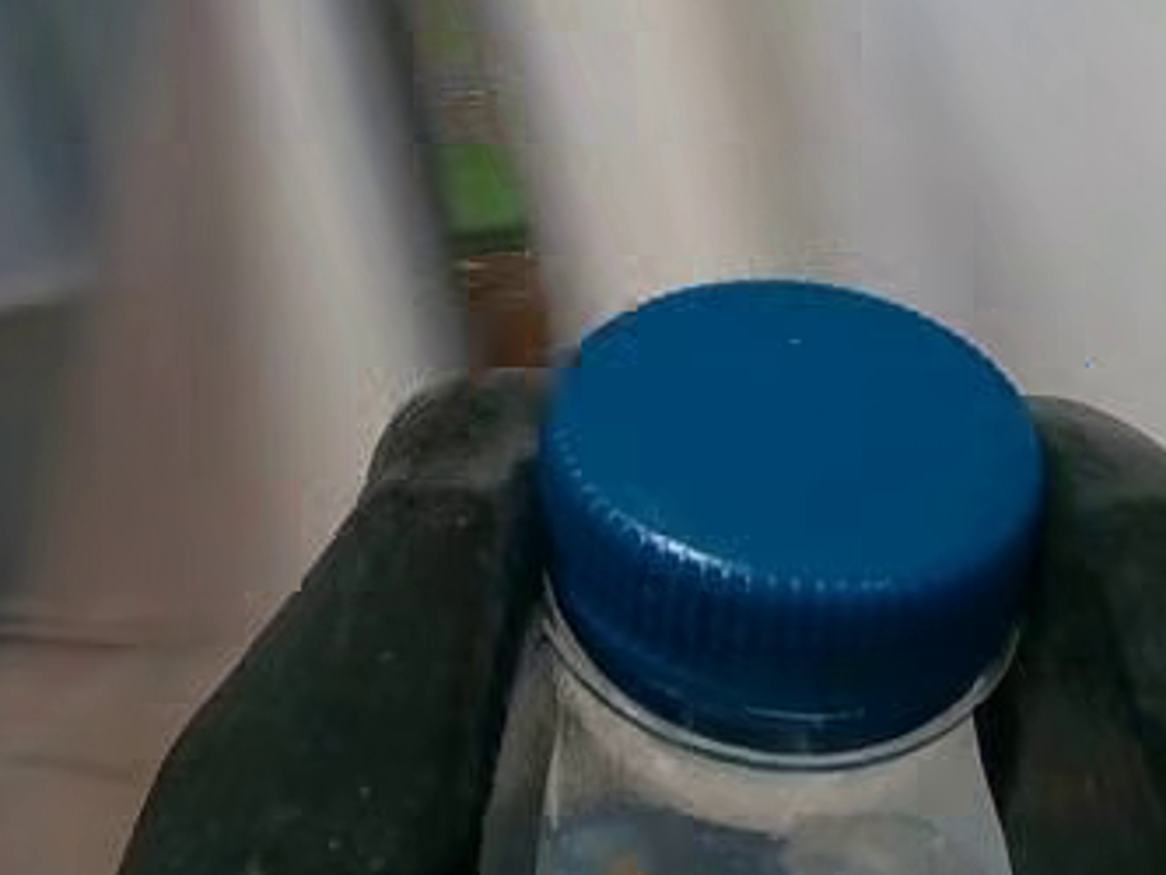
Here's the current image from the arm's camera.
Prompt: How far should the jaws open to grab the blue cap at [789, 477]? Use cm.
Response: 2.6 cm.

